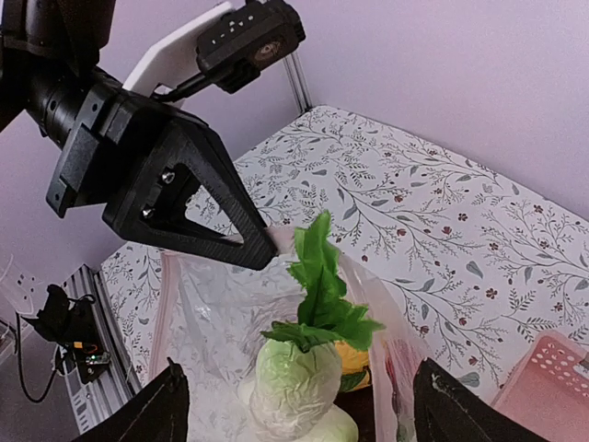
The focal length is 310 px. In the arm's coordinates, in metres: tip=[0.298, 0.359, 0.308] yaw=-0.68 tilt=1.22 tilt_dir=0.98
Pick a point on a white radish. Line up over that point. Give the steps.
White radish: pixel (294, 378)
Where the gripper would land: (366, 435)
Error right in the picture ≈ -0.014 m
Error up in the picture ≈ 0.013 m
Picture right, in the arm's axes = (cos(yaw), sin(yaw)) = (cos(-0.68), sin(-0.68)) = (0.778, -0.629)
Picture up, in the arm's axes = (-sin(yaw), cos(yaw)) = (0.629, 0.778)
Move = error right × picture right + error up × picture up = -0.014 × (0.778, -0.629) + 0.013 × (0.629, 0.778) = (-0.003, 0.019) m
Target = tip + move = (0.298, 0.359) + (-0.003, 0.019) = (0.295, 0.378) m
Length of the move = √((-0.003)² + 0.019²) = 0.019 m
Lined up before the move (within 0.02 m)? 0.019 < 0.02, so yes
